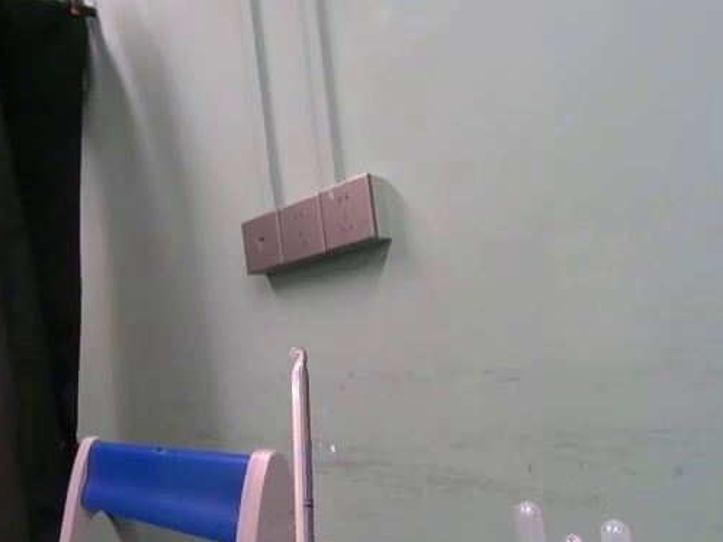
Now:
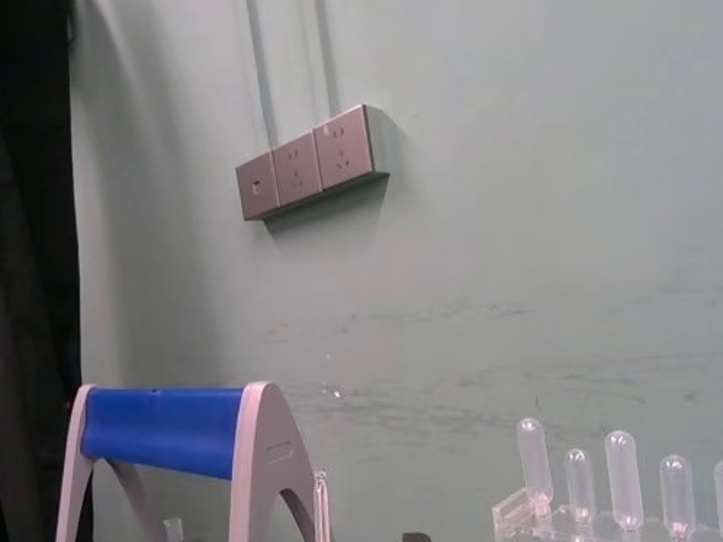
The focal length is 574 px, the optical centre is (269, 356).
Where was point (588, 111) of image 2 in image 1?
[582, 194]
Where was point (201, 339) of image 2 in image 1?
[199, 385]
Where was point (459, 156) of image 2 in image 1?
[459, 227]
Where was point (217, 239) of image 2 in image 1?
[219, 289]
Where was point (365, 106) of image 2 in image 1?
[369, 175]
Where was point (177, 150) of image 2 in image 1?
[184, 201]
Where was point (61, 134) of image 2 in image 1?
[71, 179]
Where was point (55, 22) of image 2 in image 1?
[71, 73]
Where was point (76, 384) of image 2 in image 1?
[72, 425]
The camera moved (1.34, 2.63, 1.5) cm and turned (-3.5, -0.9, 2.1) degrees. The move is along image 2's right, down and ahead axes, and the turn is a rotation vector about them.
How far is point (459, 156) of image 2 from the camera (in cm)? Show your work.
In image 1: (459, 227)
Lens distortion: small
Corrected for the turn = (459, 227) rotated by (3.5, 0.9, -2.1) degrees = (467, 182)
Parallax in y = 182 - 156 = 26 px
Pixels from centre = 182 - 356 = -174 px
Depth = (focal length * move down - pixels from centre * move ahead) / parallax = (574 * 2.63 - (-174) * 1.5) / 26 = (1509.62 - (-261)) / 26 = 1770.62 / 26 = 68.1 cm
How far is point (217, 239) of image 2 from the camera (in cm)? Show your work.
In image 1: (219, 289)
Lens distortion: small
Corrected for the turn = (219, 289) rotated by (3.5, 0.9, -2.1) degrees = (225, 255)
Parallax in y = 255 - 239 = 16 px
Pixels from centre = 255 - 356 = -101 px
Depth = (focal length * move down - pixels from centre * move ahead) / parallax = (574 * 2.63 - (-101) * 1.5) / 16 = (1509.62 - (-151.5)) / 16 = 1661.12 / 16 = 103.8 cm
